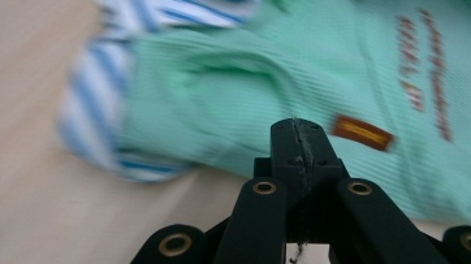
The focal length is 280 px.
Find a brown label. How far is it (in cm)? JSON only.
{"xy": [353, 129], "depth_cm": 13.9}
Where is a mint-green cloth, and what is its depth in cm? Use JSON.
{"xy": [400, 56], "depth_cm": 16.9}
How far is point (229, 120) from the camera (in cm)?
12.5
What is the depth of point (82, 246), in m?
0.118
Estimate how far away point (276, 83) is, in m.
0.139
